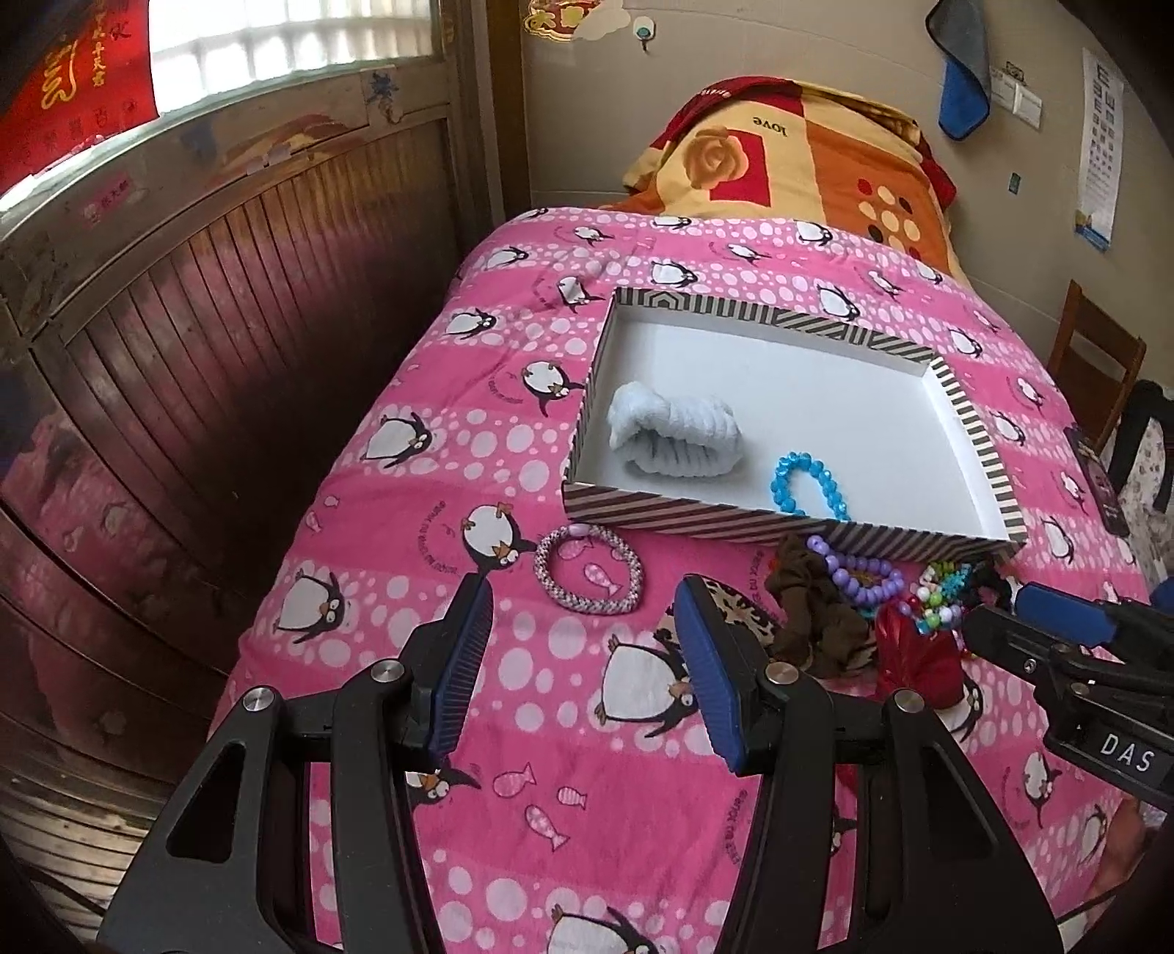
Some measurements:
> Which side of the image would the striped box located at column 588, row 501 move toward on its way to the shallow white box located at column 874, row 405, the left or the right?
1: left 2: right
2
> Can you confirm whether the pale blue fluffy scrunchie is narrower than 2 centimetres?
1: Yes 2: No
2
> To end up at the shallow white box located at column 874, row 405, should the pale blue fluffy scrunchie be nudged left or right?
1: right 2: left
1
